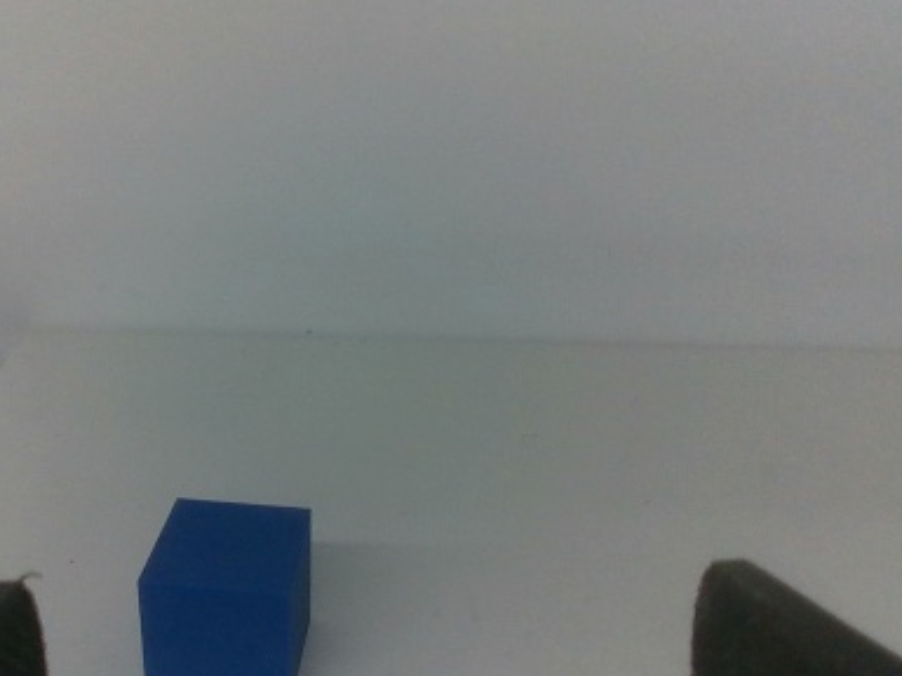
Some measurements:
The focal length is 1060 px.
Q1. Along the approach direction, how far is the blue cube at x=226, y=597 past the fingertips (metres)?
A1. Roughly 0.192 metres

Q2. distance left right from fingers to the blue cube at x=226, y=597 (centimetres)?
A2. Left 3.9 centimetres

